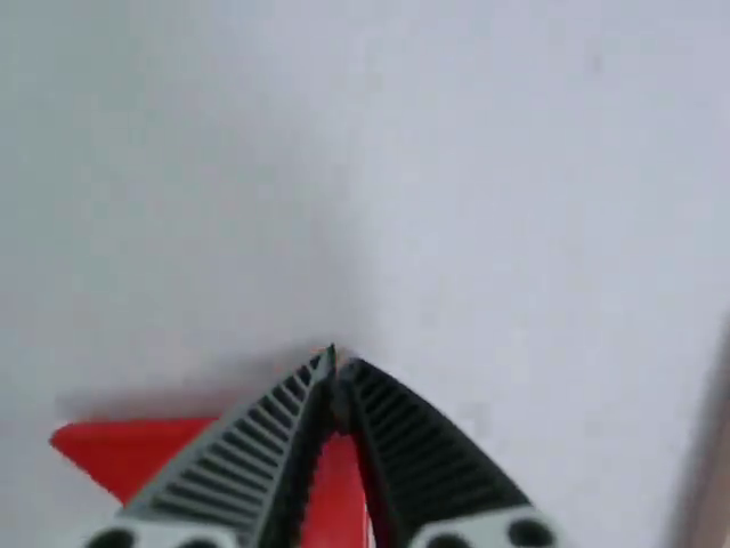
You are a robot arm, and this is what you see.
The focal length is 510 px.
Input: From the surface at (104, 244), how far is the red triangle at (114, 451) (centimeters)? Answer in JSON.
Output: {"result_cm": 4.5}
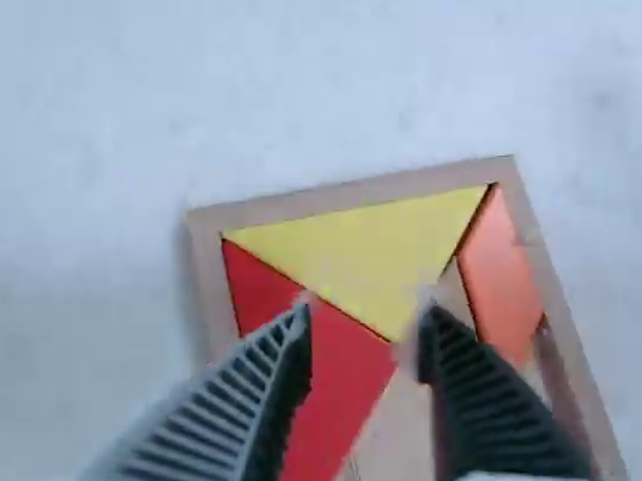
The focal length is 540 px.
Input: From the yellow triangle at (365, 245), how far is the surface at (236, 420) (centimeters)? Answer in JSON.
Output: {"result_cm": 9.2}
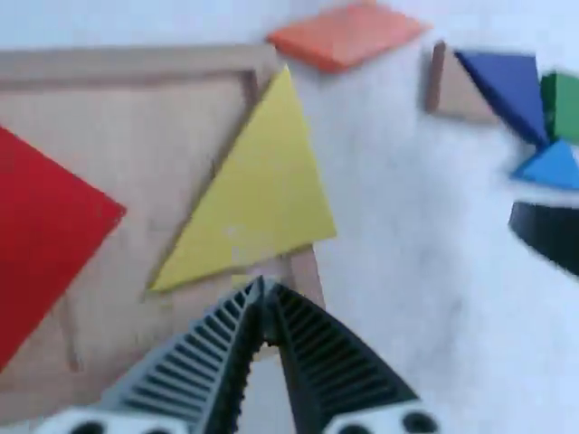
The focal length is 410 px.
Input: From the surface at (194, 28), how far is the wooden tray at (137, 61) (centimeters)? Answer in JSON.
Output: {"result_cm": 3.0}
